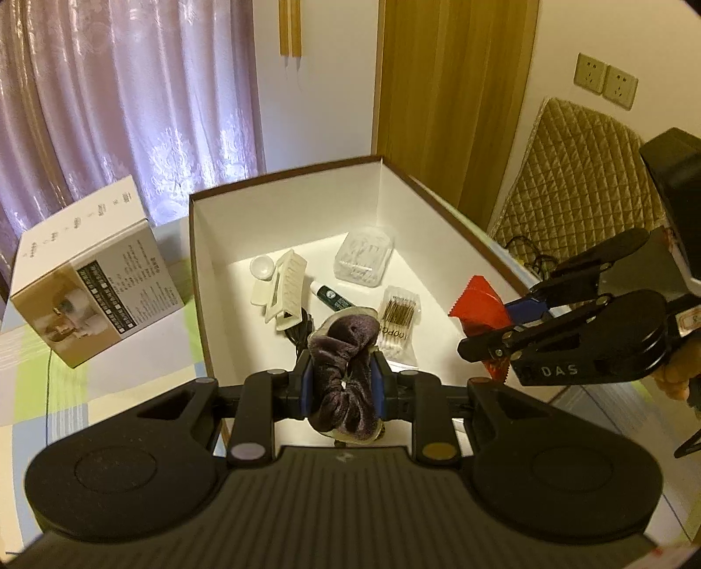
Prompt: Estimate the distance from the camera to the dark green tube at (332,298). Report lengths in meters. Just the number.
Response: 0.365

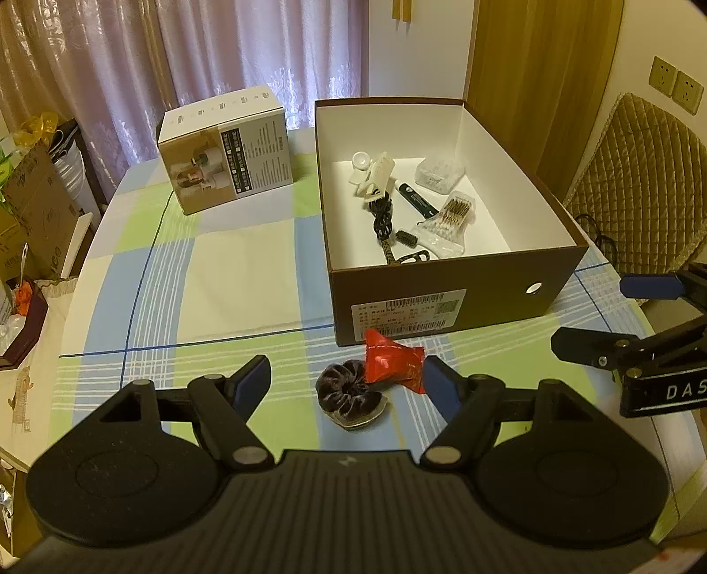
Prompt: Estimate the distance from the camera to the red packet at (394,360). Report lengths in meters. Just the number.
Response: 0.279

